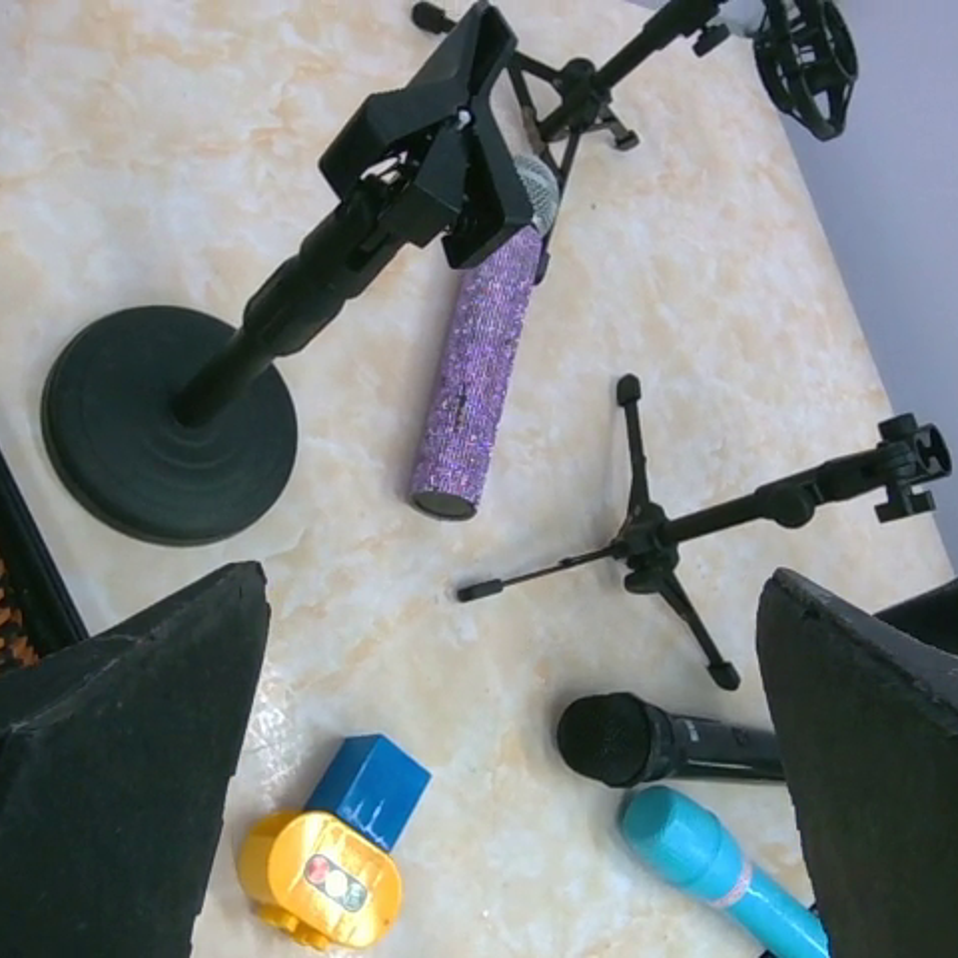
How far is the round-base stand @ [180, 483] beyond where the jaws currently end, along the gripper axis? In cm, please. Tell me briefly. The approach-axis offset between the TCP and the round-base stand @ [180, 483] is 15.2 centimeters.
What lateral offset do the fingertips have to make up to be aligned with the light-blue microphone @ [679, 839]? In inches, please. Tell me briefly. Taken left-right from the claw, the light-blue microphone @ [679, 839] is located 3.6 inches to the right.
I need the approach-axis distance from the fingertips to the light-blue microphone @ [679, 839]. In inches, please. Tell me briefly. The along-axis distance from the fingertips to the light-blue microphone @ [679, 839] works out to 2.6 inches.
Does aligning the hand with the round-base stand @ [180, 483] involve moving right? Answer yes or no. no
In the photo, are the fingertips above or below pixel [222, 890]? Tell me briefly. In the photo, the fingertips are above pixel [222, 890].
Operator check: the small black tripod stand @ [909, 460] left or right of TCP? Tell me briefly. Relative to the gripper, the small black tripod stand @ [909, 460] is on the right.
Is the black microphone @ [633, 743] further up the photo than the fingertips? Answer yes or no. No.
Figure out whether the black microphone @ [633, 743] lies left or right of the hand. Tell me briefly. In this image, the black microphone @ [633, 743] sits on the gripper's right.
